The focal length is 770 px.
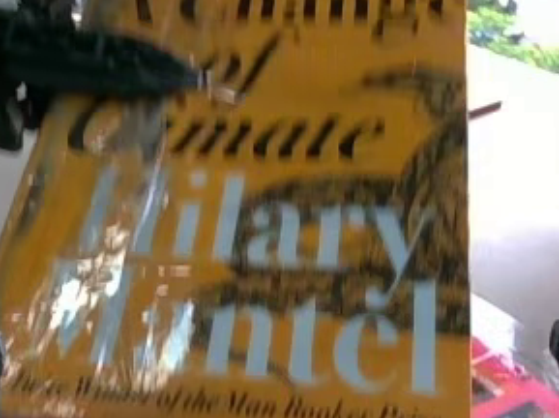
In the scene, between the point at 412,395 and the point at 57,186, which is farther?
the point at 57,186

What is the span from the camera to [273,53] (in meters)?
0.276

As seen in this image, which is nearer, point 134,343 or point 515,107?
point 134,343

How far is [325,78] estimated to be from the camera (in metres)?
0.265

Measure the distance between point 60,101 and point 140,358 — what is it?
11.5cm

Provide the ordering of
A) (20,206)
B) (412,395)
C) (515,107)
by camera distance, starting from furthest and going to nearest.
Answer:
(515,107), (20,206), (412,395)

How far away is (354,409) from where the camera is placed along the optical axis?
19.3cm

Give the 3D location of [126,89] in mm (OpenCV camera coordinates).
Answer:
(-55, -42, 273)

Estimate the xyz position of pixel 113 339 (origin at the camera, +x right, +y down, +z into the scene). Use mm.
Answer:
(-48, 38, 215)

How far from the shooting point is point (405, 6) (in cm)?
27.8

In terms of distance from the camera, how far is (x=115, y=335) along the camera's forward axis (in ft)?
0.709

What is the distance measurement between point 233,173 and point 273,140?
0.059 feet

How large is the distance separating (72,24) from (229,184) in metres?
0.095

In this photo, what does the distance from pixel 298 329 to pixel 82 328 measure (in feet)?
0.209

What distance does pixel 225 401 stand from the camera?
20.0 centimetres

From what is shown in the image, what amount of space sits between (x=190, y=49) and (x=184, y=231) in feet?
0.272

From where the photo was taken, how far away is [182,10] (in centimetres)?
29.9

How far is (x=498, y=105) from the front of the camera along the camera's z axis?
0.683 meters

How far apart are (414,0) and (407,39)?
0.063ft

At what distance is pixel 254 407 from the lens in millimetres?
197

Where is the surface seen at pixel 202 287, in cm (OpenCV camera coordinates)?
(-2.3, 2.3, 22.2)

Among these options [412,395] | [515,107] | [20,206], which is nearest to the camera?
[412,395]
